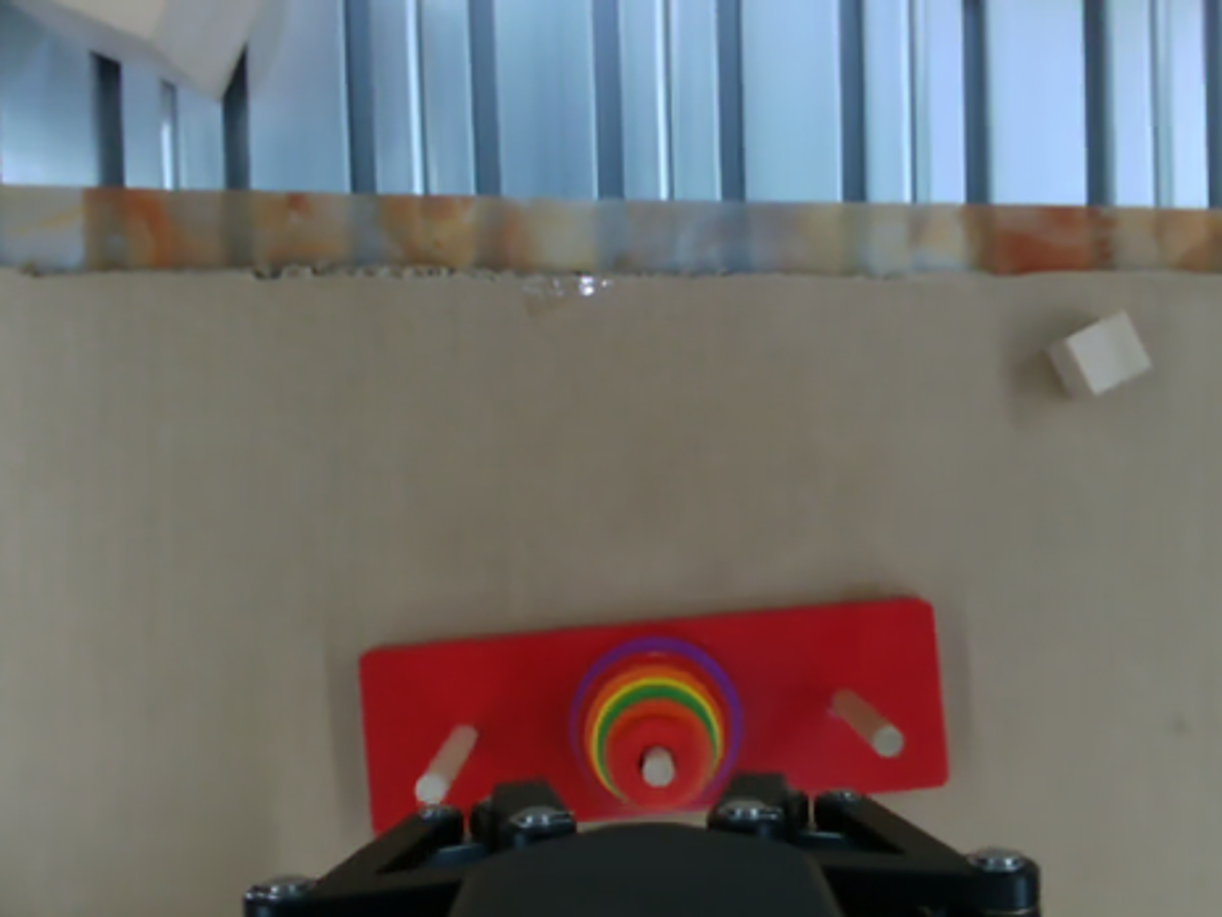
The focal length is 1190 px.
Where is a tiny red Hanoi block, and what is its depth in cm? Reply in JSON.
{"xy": [630, 710], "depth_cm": 33.4}
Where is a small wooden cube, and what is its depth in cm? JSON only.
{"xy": [1099, 357], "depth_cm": 36.7}
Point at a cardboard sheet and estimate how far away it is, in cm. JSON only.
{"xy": [169, 486], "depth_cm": 38.1}
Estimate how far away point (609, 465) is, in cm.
38.4
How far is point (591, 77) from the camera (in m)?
0.390
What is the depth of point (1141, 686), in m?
0.389
